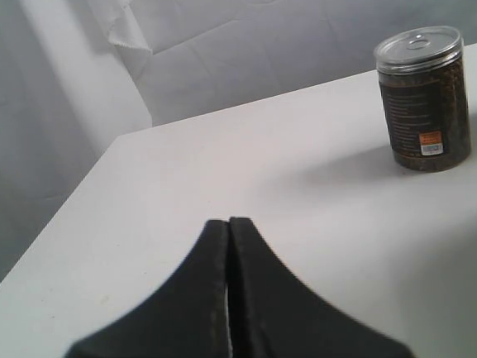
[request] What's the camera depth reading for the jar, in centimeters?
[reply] 35.1 cm
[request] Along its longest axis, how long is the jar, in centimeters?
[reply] 13.4 cm
